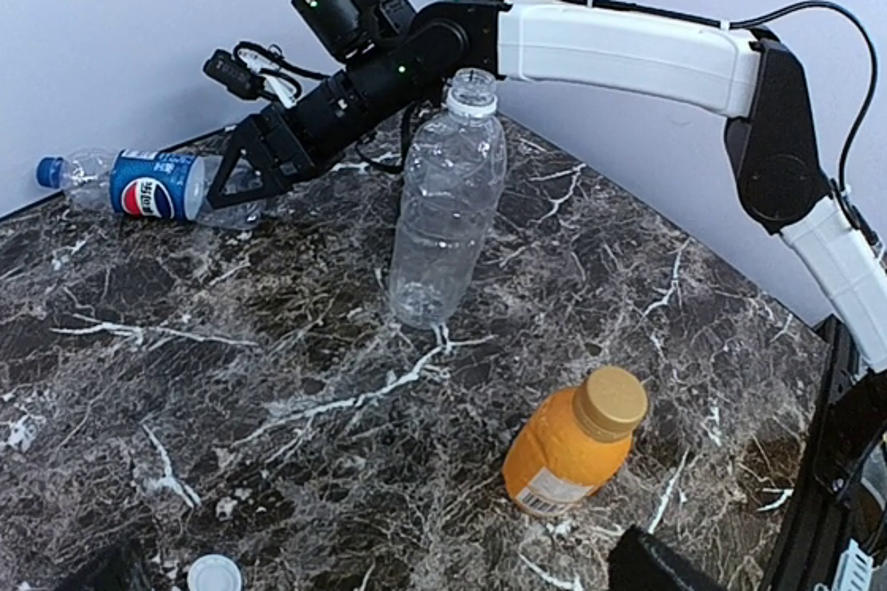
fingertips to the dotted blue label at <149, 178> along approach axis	38.6 cm
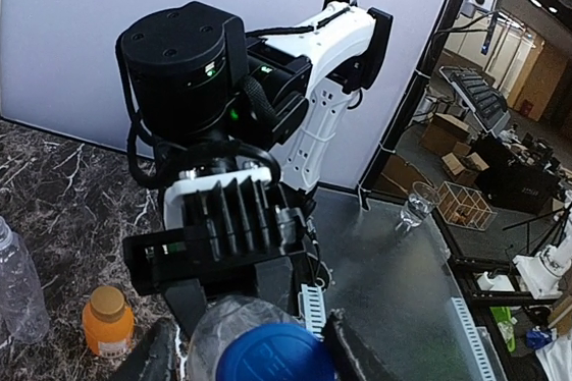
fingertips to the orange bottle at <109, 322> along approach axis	16.4 cm
